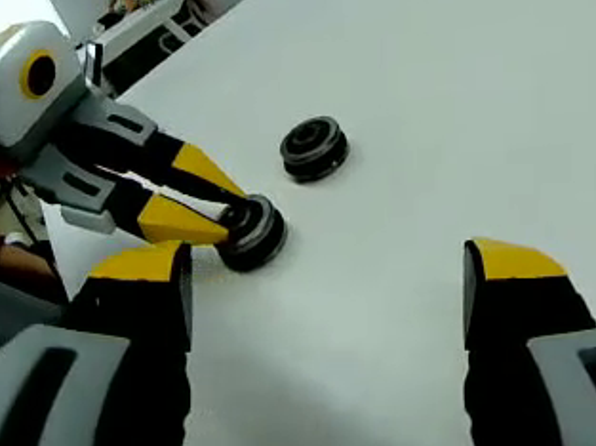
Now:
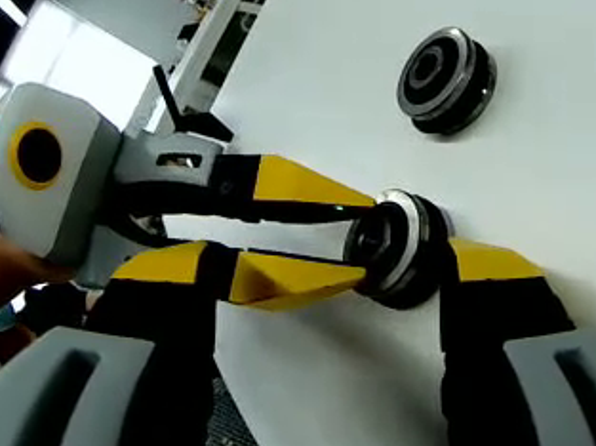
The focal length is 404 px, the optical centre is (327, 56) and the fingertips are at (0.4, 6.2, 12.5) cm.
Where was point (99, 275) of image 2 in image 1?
[39, 177]
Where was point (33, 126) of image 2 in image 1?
[45, 53]
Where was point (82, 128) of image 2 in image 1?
[71, 70]
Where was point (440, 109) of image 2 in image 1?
[303, 161]
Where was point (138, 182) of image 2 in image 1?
[89, 125]
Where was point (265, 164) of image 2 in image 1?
[185, 148]
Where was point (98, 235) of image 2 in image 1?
[47, 149]
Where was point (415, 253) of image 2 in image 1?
[259, 234]
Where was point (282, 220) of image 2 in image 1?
[179, 189]
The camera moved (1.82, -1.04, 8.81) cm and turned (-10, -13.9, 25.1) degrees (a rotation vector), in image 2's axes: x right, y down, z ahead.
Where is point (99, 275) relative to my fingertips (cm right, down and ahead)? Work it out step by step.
Match in image 1: (39, 177)
Lens distortion: significant, but it mostly cancels in the depth
Without the rotation = (39, 177) rotated by (10, 13.9, -25.1) degrees = (224, 169)
Shift in x = 224 - 99 = 125 px
Pixels from centre = 224 - 327 = -103 px
Depth = (focal length * move right - pixels from centre * move ahead) / shift = (404 * 1.82 - (-103) * 8.81) / 125 = (735.28 - (-907.43)) / 125 = 1642.71 / 125 = 13.1 cm
Right of the camera ≈ -9.5 cm
Down from the camera ≈ 9.2 cm
From the fingertips = (right, down, depth) - fingertips = (-9.5, 9.2, 13.1) - (0.4, 6.2, 12.5) = (-9.9, 3.0, 0.6) cm
Would closing now pinch that exact spot? no
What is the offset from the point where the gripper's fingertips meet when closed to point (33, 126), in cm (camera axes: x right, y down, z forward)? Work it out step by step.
Match in image 1: (45, 53)
Lens distortion: significant, but it mostly cancels in the depth
Without the rotation = (45, 53) rotated by (10, 13.9, -25.1) degrees = (178, 74)
Shift in x = 178 - 33 = 145 px
Pixels from centre = 178 - 327 = -149 px
Depth = (focal length * move right - pixels from centre * move ahead) / shift = (404 * 1.82 - (-149) * 8.81) / 145 = (735.28 - (-1312.69)) / 145 = 2047.97 / 145 = 14.1 cm
Right of the camera ≈ -12.9 cm
Down from the camera ≈ 3.1 cm
From the fingertips = (right, down, depth) - fingertips = (-12.9, 3.1, 14.1) - (0.4, 6.2, 12.5) = (-13.3, -3.1, 1.6) cm
Would closing now pinch that exact spot? no
